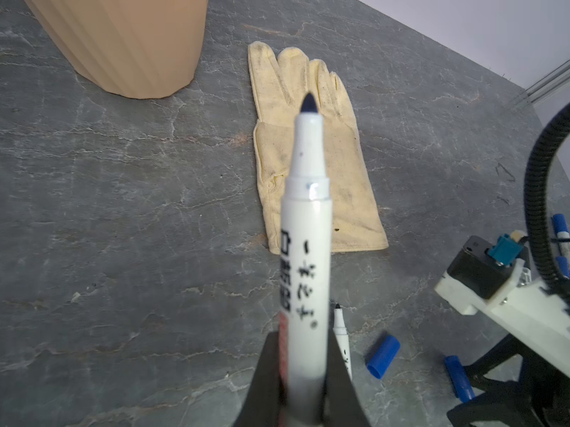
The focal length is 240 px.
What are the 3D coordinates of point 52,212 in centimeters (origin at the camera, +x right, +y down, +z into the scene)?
(-16.2, -0.1, 17.5)

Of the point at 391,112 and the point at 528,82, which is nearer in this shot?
the point at 391,112

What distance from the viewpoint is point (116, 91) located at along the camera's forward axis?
21.0 centimetres

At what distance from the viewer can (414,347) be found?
229 millimetres

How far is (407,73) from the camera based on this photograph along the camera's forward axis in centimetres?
40.5

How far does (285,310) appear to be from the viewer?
60 millimetres

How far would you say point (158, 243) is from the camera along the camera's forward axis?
190 millimetres

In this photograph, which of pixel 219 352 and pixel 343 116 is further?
pixel 343 116

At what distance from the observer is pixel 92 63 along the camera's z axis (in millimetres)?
184

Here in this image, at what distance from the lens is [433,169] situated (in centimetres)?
33.5

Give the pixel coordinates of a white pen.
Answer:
(305, 228)

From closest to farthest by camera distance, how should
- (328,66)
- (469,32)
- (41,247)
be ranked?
(41,247) → (328,66) → (469,32)

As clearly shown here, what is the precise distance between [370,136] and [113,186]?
286 millimetres

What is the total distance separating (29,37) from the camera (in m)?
0.213

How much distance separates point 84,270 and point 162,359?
77mm

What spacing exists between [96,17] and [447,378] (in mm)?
384

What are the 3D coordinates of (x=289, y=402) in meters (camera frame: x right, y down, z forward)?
(0.001, 0.046, 0.063)

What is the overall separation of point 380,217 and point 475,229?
0.528ft
